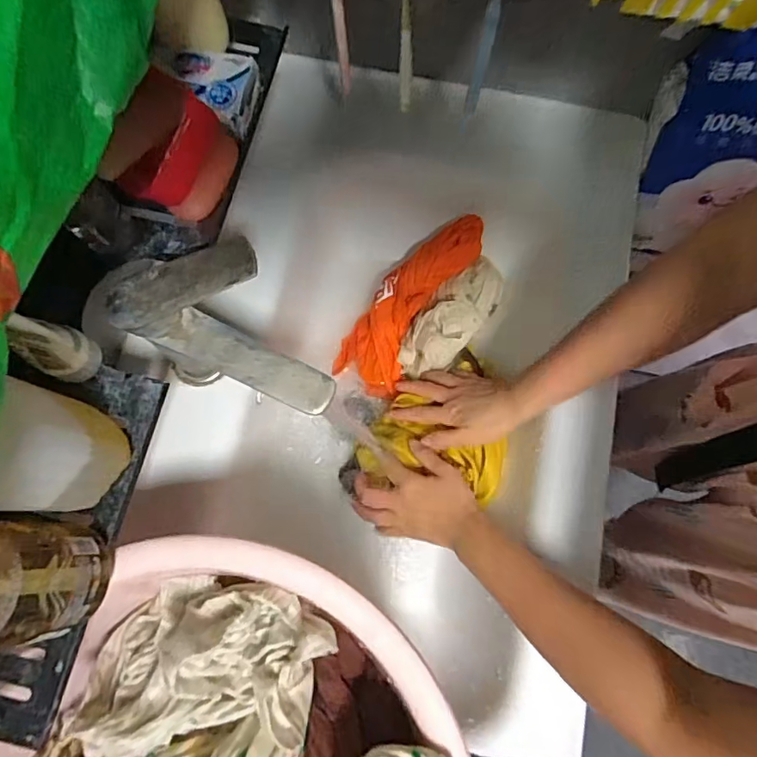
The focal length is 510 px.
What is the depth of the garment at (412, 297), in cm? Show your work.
Opposite edges: (475, 214), (365, 390)
Real span ≈ 26.4 cm
Span in the image = √((475 − 365)² + (390 − 214)²) = 208 px
Depth = focal length × real span / span in the image = 510 × 26.4 / 208 = 64.7 cm
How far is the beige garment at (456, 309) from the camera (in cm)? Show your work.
Opposite edges: (494, 265), (404, 376)
Real span ≈ 18.1 cm
Span in the image = √((494 − 404)² + (376 − 265)²) = 143 px
Depth = focal length × real span / span in the image = 510 × 18.1 / 143 = 64.6 cm
